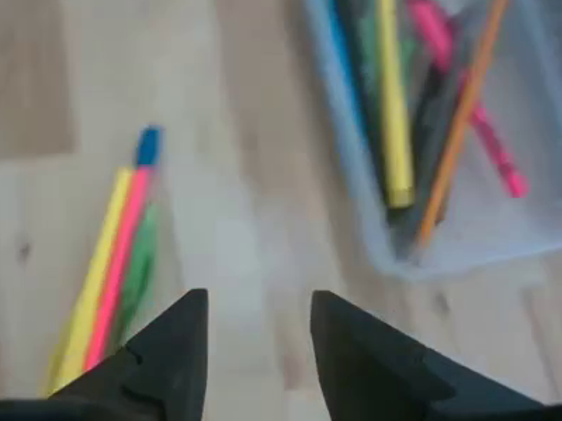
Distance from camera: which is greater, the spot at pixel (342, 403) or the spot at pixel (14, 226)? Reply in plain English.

The spot at pixel (14, 226), by depth.

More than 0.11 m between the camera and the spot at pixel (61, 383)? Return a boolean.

True

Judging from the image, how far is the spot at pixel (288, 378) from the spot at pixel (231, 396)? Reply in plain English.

roughly 0.032 m

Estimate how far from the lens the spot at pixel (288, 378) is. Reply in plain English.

Estimated at 0.244 m.

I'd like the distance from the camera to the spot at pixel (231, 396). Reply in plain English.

Looks like 0.233 m.

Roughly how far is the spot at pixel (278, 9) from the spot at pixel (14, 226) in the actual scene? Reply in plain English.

I'd say 0.204 m.

